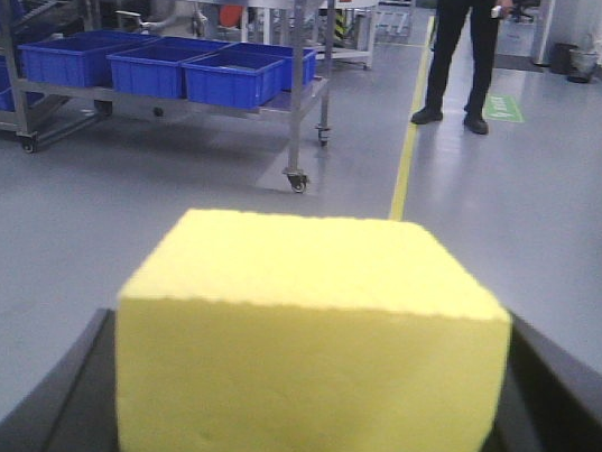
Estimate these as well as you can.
Question: Check whether the spot at (557,146) lies at a greater depth than the spot at (304,192). Return JSON.
Answer: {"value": true}

Question: How much distance lies between the spot at (67,141) and the spot at (39,308), point to point, in centimeters? Round it. Return JSON.
Answer: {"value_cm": 149}

Question: From where the camera sits, does the spot at (67,141) lie nearer than the spot at (529,379)? Return JSON.
Answer: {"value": false}

